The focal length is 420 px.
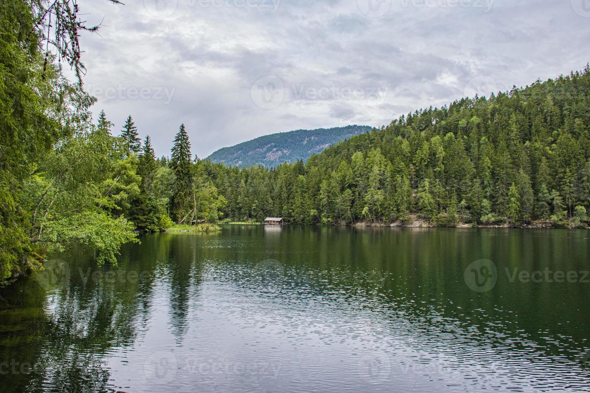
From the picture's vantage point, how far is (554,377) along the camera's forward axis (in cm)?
1501

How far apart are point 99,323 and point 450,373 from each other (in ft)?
53.5

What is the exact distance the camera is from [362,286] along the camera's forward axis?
30.2 metres

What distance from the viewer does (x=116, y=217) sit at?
6950cm

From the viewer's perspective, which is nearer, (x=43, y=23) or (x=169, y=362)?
(x=43, y=23)

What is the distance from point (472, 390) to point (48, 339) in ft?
56.5

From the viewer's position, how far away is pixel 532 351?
17.4m

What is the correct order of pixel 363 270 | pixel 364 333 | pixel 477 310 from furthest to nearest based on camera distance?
pixel 363 270
pixel 477 310
pixel 364 333

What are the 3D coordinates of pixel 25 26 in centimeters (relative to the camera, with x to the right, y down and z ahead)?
(-700, -442, 1085)

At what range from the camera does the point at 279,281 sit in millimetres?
32281

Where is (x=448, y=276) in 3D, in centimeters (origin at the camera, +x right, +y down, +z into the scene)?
(1247, 649, 3397)

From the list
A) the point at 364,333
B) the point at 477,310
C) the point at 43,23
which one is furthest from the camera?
the point at 477,310

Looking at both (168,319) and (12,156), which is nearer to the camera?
(12,156)

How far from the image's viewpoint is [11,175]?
11445mm

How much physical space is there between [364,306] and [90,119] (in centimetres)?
2033

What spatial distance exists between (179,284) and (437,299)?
18.2m

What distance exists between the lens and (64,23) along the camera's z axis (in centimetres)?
895

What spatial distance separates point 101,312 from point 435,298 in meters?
19.7

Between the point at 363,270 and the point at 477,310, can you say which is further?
the point at 363,270

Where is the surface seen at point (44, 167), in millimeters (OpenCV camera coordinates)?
(-13272, -1565, 22125)

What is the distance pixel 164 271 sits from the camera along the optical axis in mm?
36344

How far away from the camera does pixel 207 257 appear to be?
46094 millimetres

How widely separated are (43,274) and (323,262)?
81.2 feet
